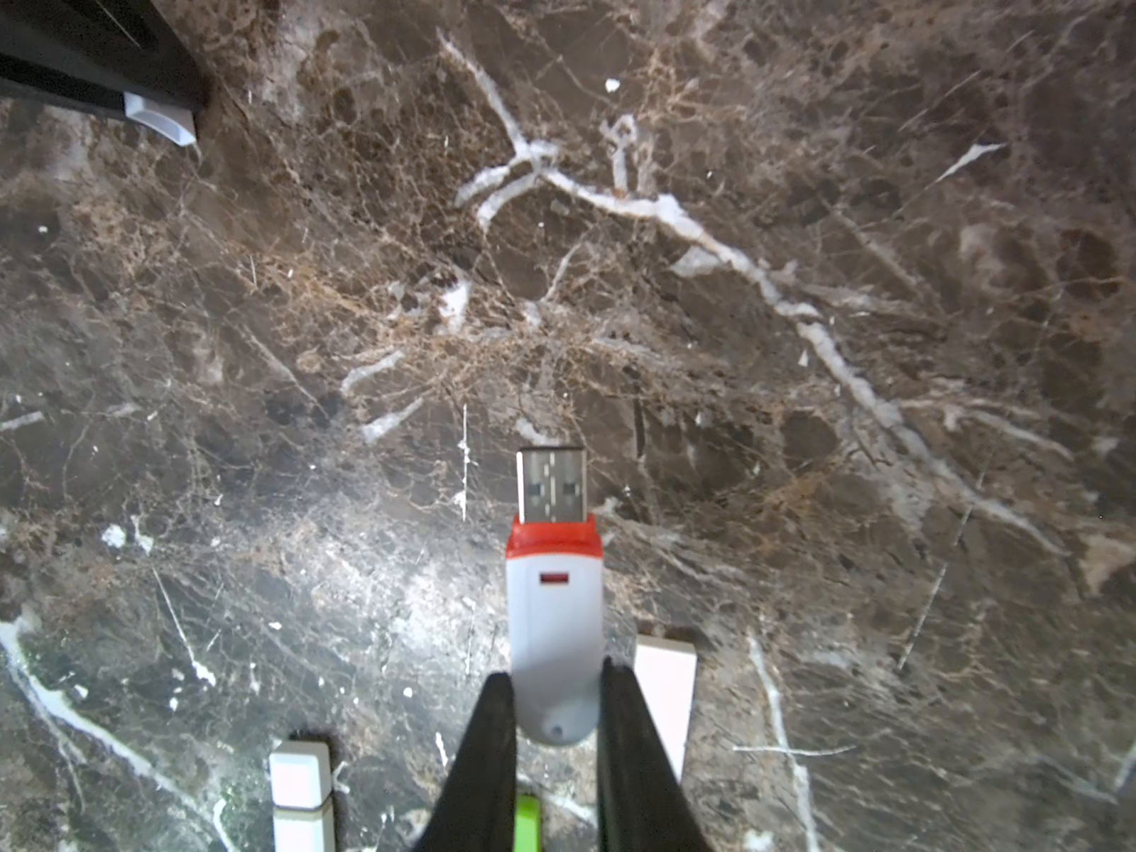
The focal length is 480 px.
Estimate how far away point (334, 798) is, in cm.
16.6
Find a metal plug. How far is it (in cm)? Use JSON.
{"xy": [552, 483], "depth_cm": 8.7}
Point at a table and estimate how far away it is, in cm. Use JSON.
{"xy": [914, 370], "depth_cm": 13.6}
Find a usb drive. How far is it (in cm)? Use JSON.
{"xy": [553, 597], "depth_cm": 8.5}
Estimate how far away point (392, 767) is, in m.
0.162
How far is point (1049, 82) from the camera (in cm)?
12.9
